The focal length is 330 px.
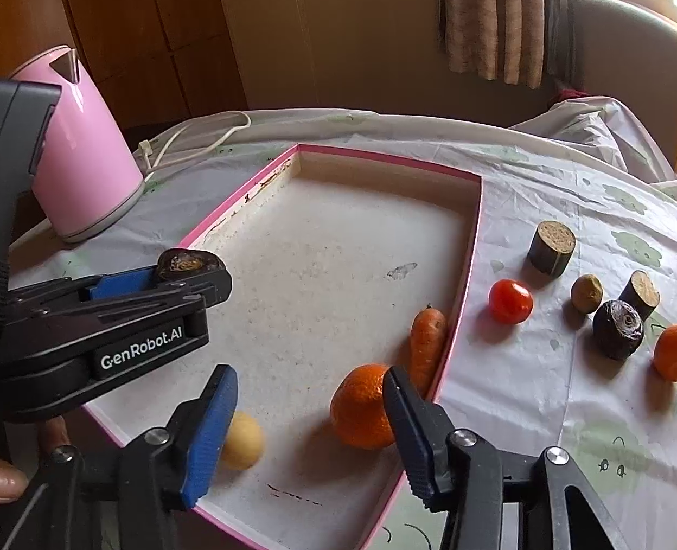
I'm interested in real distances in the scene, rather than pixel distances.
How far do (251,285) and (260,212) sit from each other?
8.9 centimetres

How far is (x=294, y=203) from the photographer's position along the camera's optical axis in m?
0.296

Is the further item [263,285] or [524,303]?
[263,285]

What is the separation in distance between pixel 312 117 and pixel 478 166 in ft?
0.800

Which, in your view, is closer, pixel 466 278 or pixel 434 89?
pixel 466 278

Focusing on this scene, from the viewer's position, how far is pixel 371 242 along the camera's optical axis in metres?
0.250

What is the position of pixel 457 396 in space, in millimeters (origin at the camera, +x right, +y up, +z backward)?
(65, -65, -164)

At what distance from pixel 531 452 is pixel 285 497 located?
4.97 inches

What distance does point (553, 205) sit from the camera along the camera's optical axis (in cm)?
27.6

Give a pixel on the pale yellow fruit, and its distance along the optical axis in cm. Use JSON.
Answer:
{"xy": [244, 440], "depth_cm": 12.6}

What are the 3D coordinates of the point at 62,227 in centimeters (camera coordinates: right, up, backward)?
(-33.7, 6.2, -30.3)

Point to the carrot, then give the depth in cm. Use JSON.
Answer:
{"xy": [427, 339], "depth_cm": 16.8}

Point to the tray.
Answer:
(464, 263)

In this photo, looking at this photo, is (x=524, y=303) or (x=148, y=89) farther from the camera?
(x=148, y=89)

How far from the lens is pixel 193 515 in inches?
4.74

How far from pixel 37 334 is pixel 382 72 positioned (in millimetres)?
1375

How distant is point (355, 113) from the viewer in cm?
40.7

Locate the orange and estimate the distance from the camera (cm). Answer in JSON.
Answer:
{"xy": [362, 407], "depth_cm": 12.7}

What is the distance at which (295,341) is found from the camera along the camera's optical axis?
192 mm

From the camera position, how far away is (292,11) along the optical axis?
3.597ft

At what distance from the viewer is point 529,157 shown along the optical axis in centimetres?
33.6
